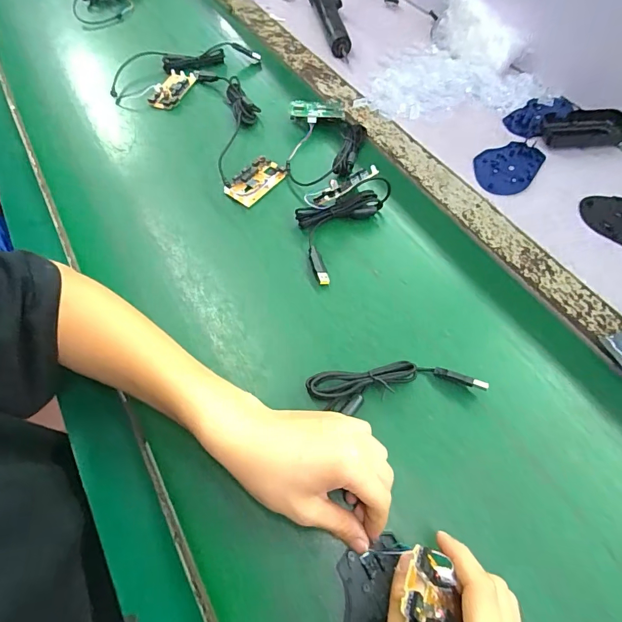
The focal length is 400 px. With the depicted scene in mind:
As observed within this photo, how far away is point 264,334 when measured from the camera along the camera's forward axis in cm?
41.5

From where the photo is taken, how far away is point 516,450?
346mm

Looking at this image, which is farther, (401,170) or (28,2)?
(28,2)

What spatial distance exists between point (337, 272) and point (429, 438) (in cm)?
19.8

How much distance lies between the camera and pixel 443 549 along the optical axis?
0.27 metres

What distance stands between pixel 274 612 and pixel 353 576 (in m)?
0.06

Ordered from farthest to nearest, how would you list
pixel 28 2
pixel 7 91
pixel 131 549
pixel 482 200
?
pixel 28 2, pixel 7 91, pixel 482 200, pixel 131 549

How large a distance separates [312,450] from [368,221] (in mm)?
293

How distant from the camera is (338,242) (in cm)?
46.7

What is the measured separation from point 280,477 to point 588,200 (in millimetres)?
502

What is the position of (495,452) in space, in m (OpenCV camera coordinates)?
(0.161, 0.123, 0.347)

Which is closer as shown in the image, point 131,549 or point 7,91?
point 131,549

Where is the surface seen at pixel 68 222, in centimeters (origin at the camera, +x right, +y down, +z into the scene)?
(-31.7, -11.5, 52.1)

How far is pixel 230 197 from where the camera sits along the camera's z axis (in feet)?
1.67

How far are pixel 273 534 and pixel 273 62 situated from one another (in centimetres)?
68.8

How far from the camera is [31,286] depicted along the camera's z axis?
0.991 feet

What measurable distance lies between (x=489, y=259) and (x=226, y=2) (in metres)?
0.73

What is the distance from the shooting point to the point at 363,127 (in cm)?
56.7

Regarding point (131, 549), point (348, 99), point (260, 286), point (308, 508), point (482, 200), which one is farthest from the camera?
point (348, 99)

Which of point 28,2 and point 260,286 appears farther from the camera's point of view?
point 28,2

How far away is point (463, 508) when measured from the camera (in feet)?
1.08

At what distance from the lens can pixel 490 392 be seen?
1.212ft

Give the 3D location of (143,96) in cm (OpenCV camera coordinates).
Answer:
(-25.8, -33.1, 61.6)
